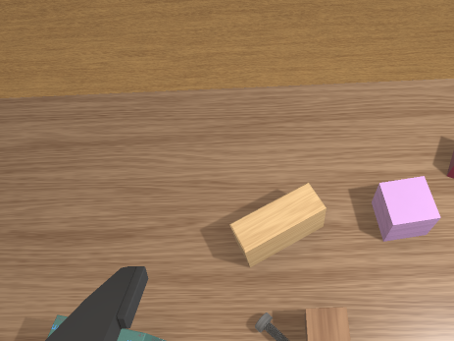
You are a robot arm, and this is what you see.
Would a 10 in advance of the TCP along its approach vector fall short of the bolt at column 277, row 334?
no
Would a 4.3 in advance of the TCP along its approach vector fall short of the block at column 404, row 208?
yes
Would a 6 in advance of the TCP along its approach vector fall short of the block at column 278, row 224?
yes
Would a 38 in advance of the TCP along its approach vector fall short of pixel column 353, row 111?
no
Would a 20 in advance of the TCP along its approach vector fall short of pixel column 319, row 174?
no
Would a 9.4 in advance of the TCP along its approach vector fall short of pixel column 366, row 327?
no
